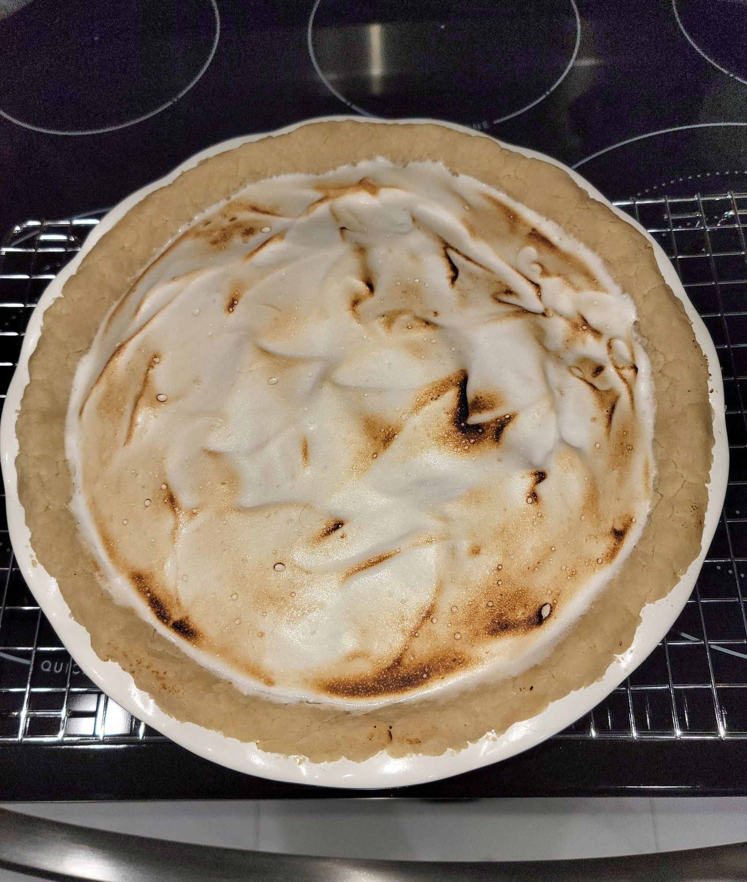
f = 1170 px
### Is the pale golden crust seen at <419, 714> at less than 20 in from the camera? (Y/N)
Y.

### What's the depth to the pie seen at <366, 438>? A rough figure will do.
The pie seen at <366, 438> sits 16 in from the camera.

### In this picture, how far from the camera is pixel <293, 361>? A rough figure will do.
The distance between the lens and pixel <293, 361> is 16 in.

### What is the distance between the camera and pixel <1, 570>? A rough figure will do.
The z-distance from the camera to pixel <1, 570> is 20 in.

